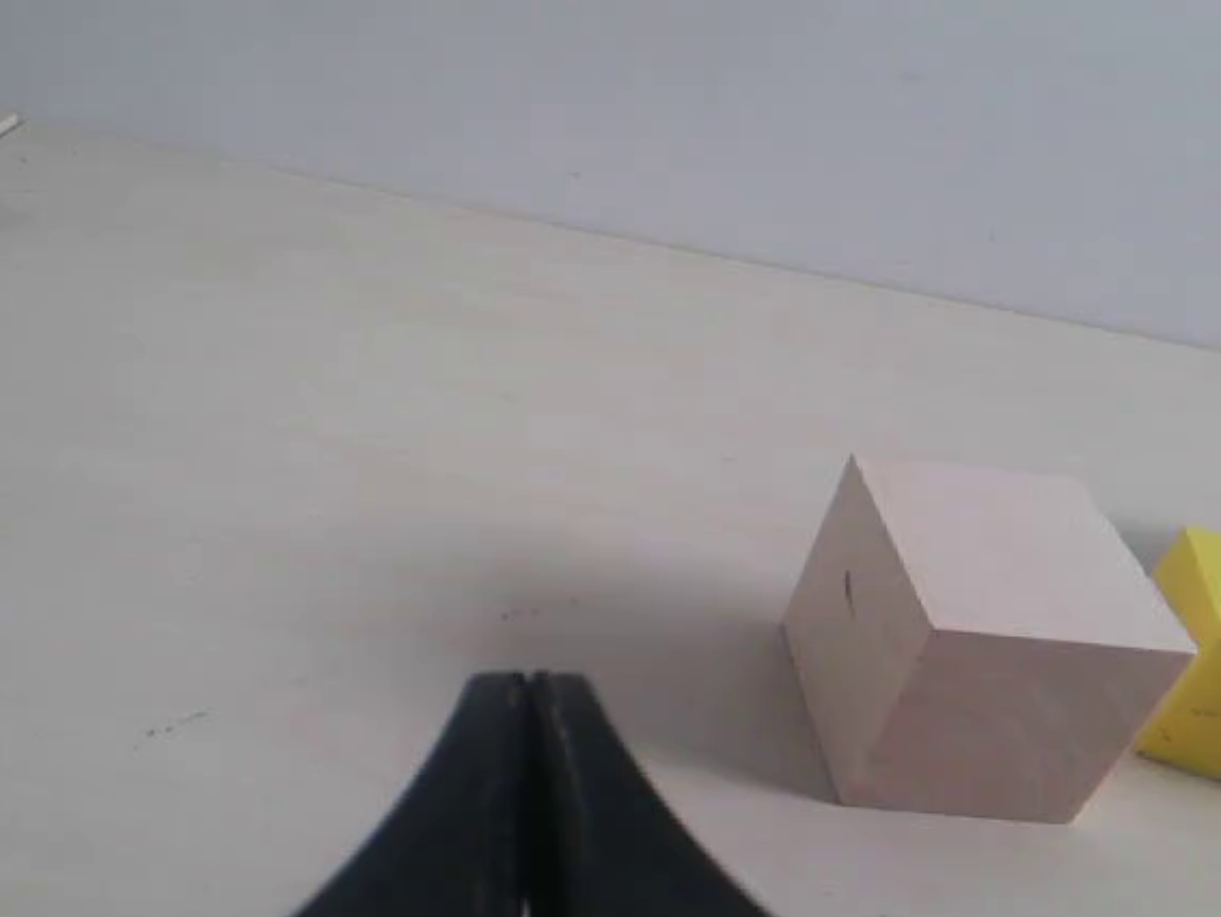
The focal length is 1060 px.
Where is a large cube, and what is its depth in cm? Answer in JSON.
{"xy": [982, 635], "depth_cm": 29.0}
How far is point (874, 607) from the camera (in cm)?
32.1
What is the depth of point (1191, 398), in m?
0.599
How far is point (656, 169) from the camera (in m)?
0.646
